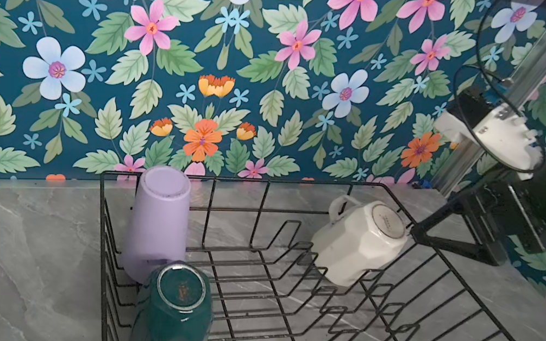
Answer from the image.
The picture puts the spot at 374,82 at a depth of 72.8 centimetres.
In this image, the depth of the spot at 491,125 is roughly 41.7 centimetres.
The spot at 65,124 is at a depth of 51.5 centimetres.
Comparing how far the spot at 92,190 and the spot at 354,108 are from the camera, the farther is the spot at 354,108.
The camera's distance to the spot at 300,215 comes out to 70.1 centimetres.
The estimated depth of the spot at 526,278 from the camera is 86.0 centimetres.
